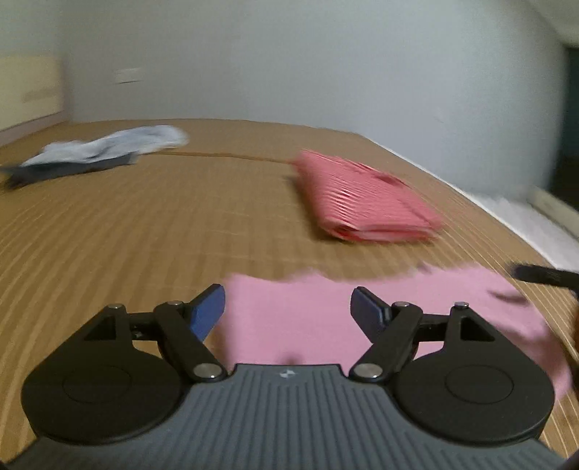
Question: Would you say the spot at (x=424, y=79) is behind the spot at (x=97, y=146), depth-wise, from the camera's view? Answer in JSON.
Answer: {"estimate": true}

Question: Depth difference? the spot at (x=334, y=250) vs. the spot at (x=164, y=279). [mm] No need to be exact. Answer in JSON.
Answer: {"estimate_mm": 92}

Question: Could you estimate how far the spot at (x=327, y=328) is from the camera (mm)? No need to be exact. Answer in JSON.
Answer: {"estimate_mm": 218}

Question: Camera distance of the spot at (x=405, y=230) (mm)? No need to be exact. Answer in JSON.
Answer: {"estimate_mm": 382}

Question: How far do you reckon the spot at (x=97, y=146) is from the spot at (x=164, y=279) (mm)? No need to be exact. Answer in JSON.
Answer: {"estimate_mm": 628}

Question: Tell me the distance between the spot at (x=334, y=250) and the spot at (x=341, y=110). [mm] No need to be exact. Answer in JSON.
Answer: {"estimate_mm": 1450}

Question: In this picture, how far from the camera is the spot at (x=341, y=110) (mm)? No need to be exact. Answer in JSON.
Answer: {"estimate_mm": 1544}

